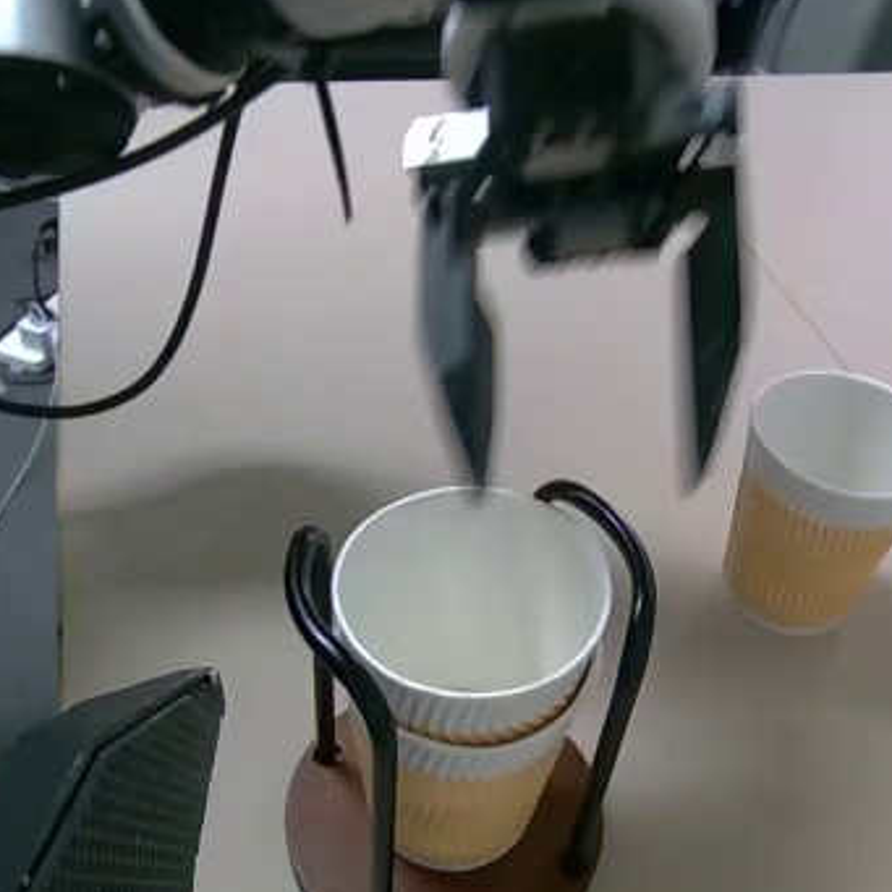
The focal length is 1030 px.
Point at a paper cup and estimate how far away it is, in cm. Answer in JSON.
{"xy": [472, 595], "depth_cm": 29.5}
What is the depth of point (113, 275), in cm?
53.9
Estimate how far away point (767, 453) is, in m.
0.365
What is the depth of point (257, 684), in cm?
37.7
